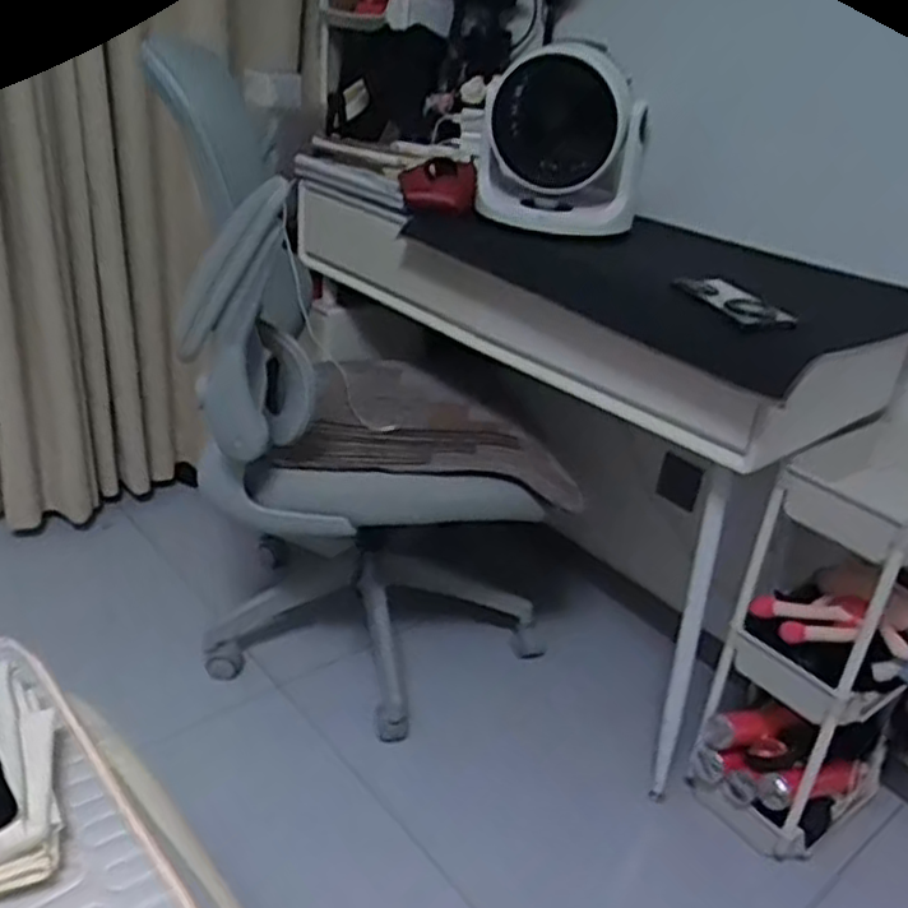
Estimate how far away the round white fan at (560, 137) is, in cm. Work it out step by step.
Edges: (569, 39), (567, 237)
Physical size ≈ 28.5 cm
Size in the image = √((569 − 567)² + (237 − 39)²) = 198 px
Focal length ≈ 870 px
Depth = focal length × physical size / size in the image = 870 × 28.5 / 198 = 125.2 cm
